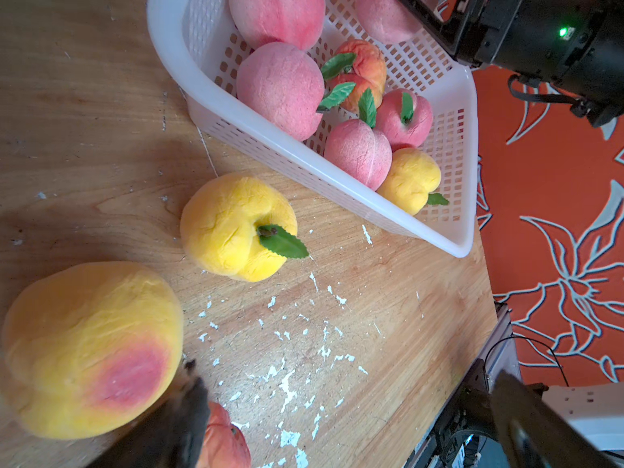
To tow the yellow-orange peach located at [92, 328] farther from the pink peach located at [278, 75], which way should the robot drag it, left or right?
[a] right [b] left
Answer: [b] left
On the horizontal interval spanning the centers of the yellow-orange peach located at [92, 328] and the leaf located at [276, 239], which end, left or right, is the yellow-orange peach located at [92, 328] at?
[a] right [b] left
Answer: [b] left
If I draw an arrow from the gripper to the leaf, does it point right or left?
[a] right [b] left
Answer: [b] left
